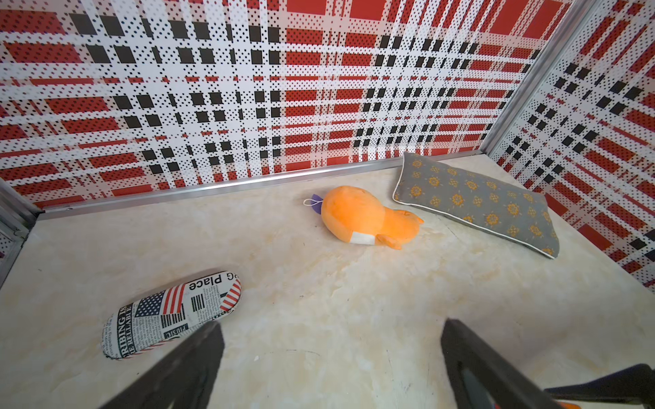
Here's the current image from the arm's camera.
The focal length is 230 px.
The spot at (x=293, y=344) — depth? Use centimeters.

33.1

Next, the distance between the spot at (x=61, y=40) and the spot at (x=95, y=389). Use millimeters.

414

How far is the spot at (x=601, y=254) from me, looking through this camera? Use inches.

21.2

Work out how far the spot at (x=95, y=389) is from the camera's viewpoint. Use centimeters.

27.1

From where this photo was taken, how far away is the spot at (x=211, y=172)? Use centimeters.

53.7

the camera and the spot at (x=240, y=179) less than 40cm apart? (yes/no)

No.

